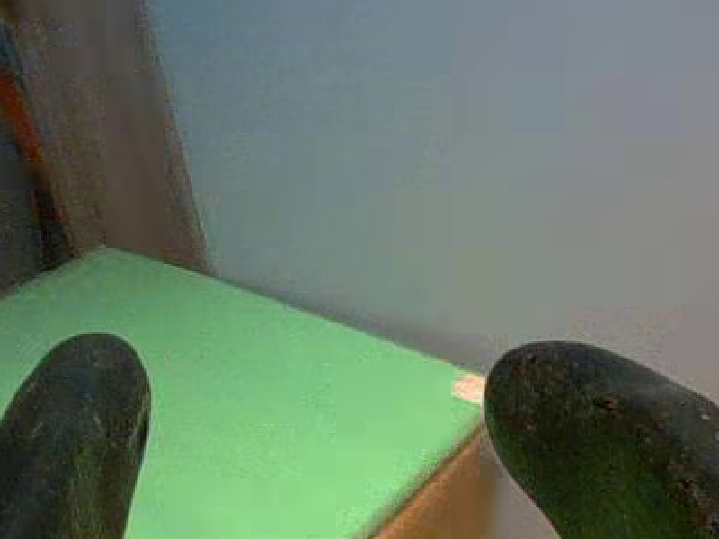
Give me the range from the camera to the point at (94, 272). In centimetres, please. 68.4
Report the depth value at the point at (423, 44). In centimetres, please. 42.6
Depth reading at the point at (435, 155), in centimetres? 45.1
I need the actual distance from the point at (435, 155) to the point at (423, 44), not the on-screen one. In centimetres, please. 6.5
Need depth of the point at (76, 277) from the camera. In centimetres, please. 67.8
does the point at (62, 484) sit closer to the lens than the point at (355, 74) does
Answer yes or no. yes
